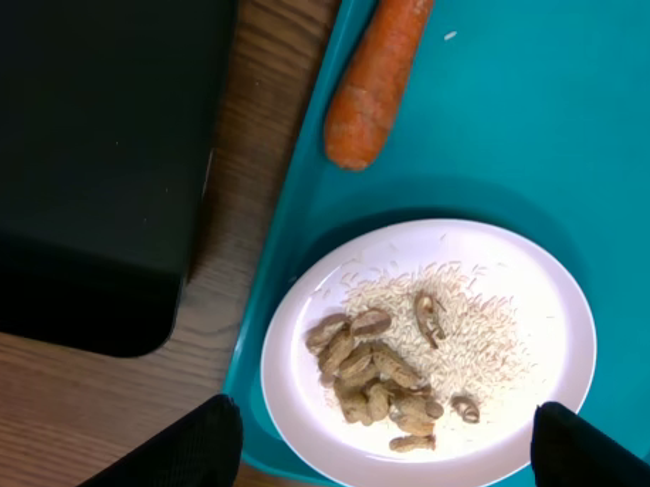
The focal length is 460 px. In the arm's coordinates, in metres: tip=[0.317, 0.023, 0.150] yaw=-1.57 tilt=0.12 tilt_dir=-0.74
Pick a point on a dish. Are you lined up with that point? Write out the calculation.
Dish: at (410, 247)
Where the gripper would land: (364, 216)
Error right in the image ~ 0.023 m
Error up in the image ~ -0.015 m
Image right, in the arm's axes = (cos(yaw), sin(yaw)) = (cos(-1.57), sin(-1.57)) = (0.001, -1.000)
Image up, in the arm's axes = (-sin(yaw), cos(yaw)) = (1.000, 0.001)
Move = error right * image right + error up * image up = 0.023 * (0.001, -1.000) + (-0.015) * (1.000, 0.001) = (-0.015, -0.023) m
Target = tip + move = (0.317, 0.023) + (-0.015, -0.023) = (0.302, 0.000) m
Length of the move = sqrt((-0.015)**2 + (-0.023)**2) = 0.027 m
Lined up (within 0.02 m)? 0.027 >= 0.02, so no
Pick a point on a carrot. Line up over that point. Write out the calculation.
Carrot: at (364, 111)
Where the gripper would land: (364, 216)
Error right in the image ~ -0.001 m
Error up in the image ~ 0.053 m
Image right, in the arm's axes = (cos(yaw), sin(yaw)) = (cos(-1.57), sin(-1.57)) = (0.001, -1.000)
Image up, in the arm's axes = (-sin(yaw), cos(yaw)) = (1.000, 0.001)
Move = error right * image right + error up * image up = -0.001 * (0.001, -1.000) + 0.053 * (1.000, 0.001) = (0.053, 0.001) m
Target = tip + move = (0.317, 0.023) + (0.053, 0.001) = (0.370, 0.024) m
Length of the move = sqrt(0.053**2 + 0.001**2) = 0.053 m
Lined up before moving (within 0.02 m)? 0.053 >= 0.02, so no
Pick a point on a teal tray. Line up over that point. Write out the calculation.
Teal tray: at (584, 135)
Where the gripper would land: (364, 216)
Error right in the image ~ 0.109 m
Error up in the image ~ 0.041 m
Image right, in the arm's axes = (cos(yaw), sin(yaw)) = (cos(-1.57), sin(-1.57)) = (0.001, -1.000)
Image up, in the arm's axes = (-sin(yaw), cos(yaw)) = (1.000, 0.001)
Move = error right * image right + error up * image up = 0.109 * (0.001, -1.000) + 0.041 * (1.000, 0.001) = (0.041, -0.109) m
Target = tip + move = (0.317, 0.023) + (0.041, -0.109) = (0.358, -0.086) m
Length of the move = sqrt(0.041**2 + (-0.109)**2) = 0.116 m
Lined up before moving (within 0.02 m)? 0.116 >= 0.02, so no
